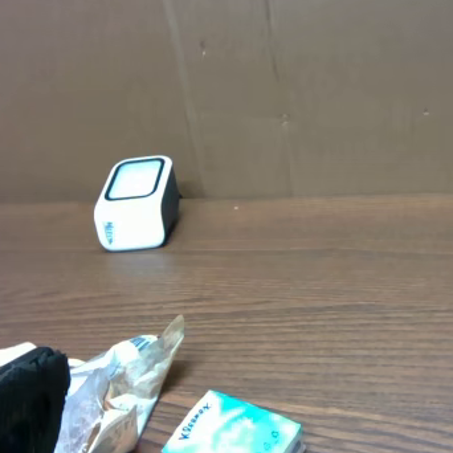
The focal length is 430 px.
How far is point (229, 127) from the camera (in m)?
0.636
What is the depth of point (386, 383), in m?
0.316
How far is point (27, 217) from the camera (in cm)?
71.8
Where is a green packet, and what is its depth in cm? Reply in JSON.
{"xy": [227, 427], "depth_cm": 26.5}
